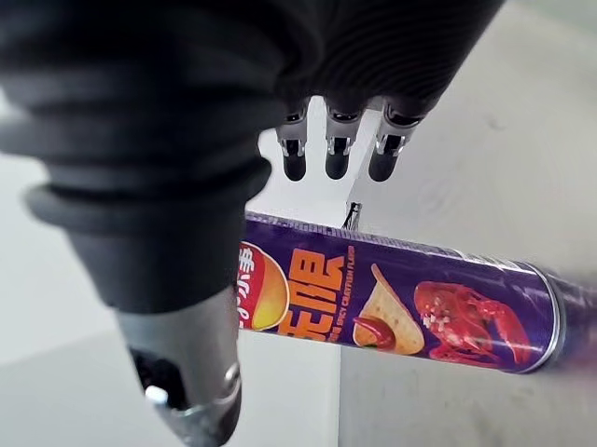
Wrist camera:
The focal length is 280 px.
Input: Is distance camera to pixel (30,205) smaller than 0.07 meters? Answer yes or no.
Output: yes
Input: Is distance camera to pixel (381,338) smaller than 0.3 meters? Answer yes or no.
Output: yes
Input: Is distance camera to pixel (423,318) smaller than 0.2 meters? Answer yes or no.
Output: yes
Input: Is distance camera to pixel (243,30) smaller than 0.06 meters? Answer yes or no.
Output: yes
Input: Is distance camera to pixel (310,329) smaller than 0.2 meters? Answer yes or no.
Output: yes
